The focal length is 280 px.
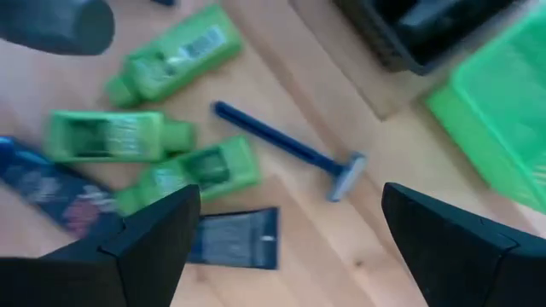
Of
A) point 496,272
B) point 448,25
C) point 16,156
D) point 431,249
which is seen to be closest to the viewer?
point 496,272

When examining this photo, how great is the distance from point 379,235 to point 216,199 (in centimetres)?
12.5

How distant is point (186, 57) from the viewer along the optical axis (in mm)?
186

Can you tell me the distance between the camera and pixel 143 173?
0.187 m

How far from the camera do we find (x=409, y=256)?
0.091 m

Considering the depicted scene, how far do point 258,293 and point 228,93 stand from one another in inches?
6.02

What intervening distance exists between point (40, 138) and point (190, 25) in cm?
14.5

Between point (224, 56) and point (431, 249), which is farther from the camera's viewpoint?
point (224, 56)

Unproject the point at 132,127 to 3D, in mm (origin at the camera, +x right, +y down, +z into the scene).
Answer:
(-93, -17, 186)

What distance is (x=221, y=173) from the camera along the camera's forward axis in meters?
0.184

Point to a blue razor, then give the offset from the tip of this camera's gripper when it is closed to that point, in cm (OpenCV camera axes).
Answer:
[286,146], offset (0.0, -2.3, 9.5)

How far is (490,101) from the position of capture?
211 mm

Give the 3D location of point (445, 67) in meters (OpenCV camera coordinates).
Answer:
(0.133, -0.065, 0.211)

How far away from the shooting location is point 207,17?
0.188 meters

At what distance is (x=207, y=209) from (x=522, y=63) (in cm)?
26.5

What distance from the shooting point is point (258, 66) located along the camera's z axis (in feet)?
0.698

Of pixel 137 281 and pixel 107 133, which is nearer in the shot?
pixel 137 281

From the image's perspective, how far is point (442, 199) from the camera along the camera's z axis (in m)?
0.210
